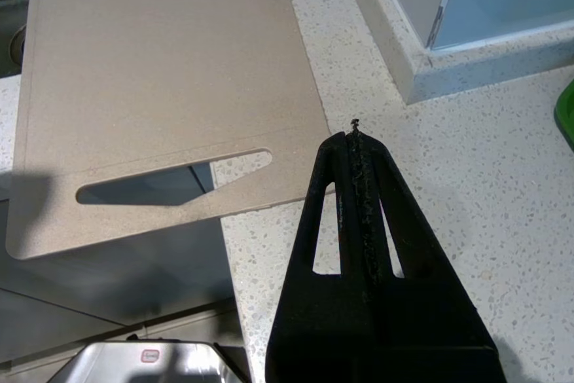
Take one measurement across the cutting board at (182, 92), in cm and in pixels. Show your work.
True size ≈ 24.5 cm
Edge pixels: (19, 92), (317, 92)
Size in pixels = 317 - 19 = 298 px
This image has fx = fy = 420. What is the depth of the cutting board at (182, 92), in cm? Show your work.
Distance from the camera = focal length * true size / size in pixels = 420 * 24.5 / 298 = 34.5 cm
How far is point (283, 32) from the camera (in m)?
0.38
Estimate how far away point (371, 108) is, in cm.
34.6
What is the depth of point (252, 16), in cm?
39.0
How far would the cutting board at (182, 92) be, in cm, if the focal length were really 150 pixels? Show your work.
Distance from the camera = focal length * true size / size in pixels = 150 * 24.5 / 298 = 12.3 cm
